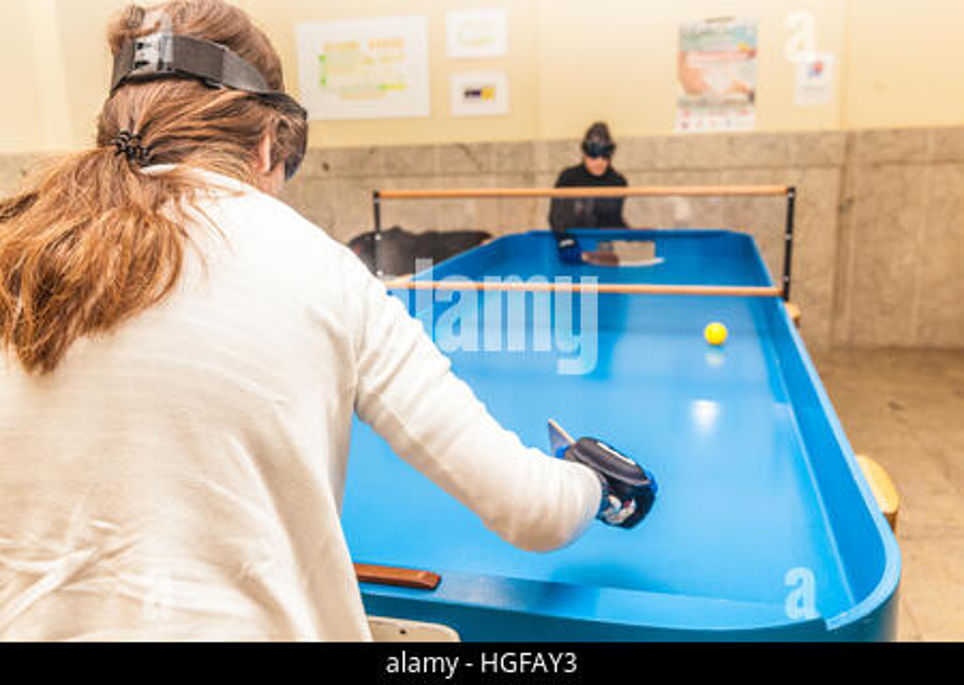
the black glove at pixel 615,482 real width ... 10 cm.
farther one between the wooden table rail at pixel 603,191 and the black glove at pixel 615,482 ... The wooden table rail.
